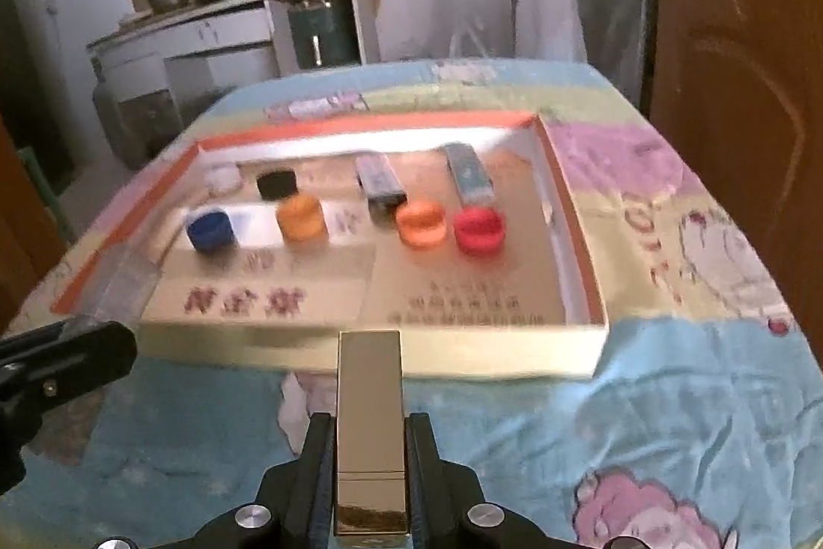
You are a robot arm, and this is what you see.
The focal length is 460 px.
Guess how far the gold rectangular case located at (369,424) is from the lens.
4 in
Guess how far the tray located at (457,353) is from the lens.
7 in
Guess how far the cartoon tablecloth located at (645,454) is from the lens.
6 in
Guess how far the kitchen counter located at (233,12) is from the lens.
56 in
